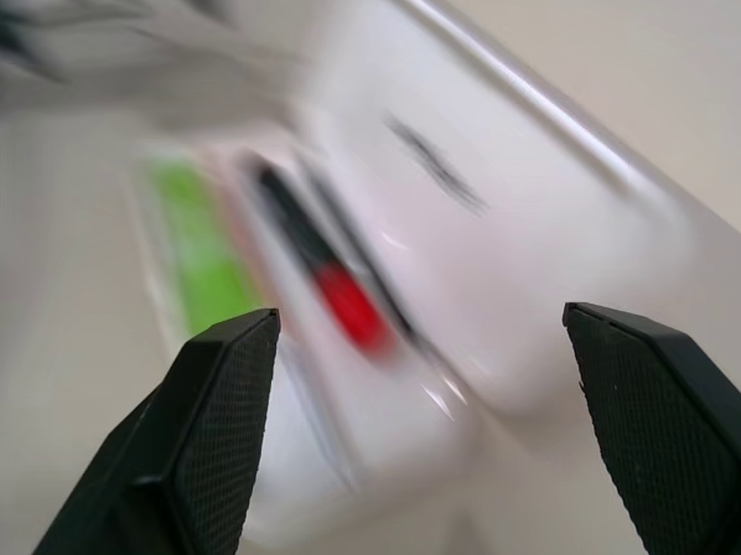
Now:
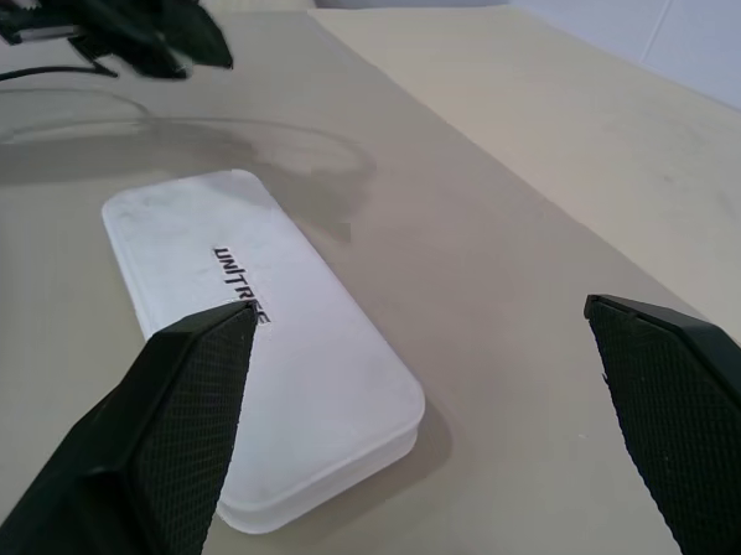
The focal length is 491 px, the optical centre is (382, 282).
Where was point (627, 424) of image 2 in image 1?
on the gripper
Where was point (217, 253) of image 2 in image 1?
moved
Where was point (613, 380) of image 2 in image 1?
on the gripper
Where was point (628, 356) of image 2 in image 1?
on the gripper
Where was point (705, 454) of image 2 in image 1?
on the gripper
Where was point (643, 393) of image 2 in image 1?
on the gripper
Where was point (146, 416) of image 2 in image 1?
on the gripper
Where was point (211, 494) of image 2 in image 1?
on the gripper
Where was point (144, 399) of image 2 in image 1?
on the gripper
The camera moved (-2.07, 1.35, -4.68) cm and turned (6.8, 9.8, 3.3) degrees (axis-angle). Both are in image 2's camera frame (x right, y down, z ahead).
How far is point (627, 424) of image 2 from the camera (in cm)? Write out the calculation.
Same point in image 1: it moves with the camera, so can't triangulate
Depth ≈ 8.7 cm
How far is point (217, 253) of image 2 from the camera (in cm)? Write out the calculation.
Same point in image 1: it moved, so can't triangulate
Depth ≈ 25.2 cm
